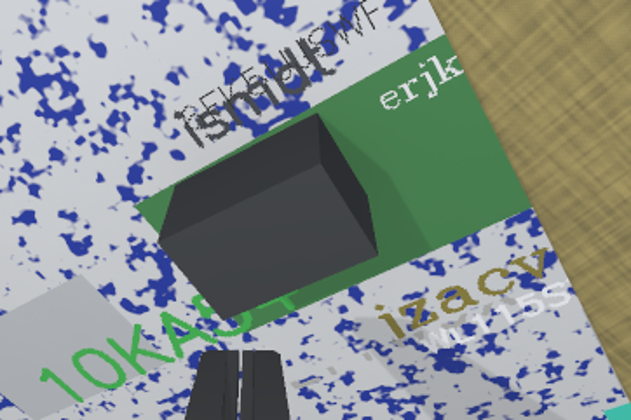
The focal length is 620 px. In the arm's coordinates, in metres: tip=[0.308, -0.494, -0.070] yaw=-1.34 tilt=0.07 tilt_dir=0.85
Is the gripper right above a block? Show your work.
Block: pixel (269, 220)
Going straight down, the gripper lands at: (248, 282)
Offset right in the image ≈ 0.004 m
Offset up in the image ≈ 0.018 m
Image right, in the arm's axes = (cos(yaw), sin(yaw)) = (cos(-1.34), sin(-1.34)) = (0.229, -0.973)
Image up, in the arm's axes = (-sin(yaw), cos(yaw)) = (0.973, 0.229)
Move = offset right × image right + offset up × image up = 0.004 × (0.229, -0.973) + 0.018 × (0.973, 0.229) = (0.018, 0.000) m
Target = tip + move = (0.308, -0.494) + (0.018, 0.000) = (0.326, -0.494) m
Length of the move = √(0.018² + 0.000²) = 0.018 m
Lined up (within 0.02 m)? 0.018 < 0.02, so yes
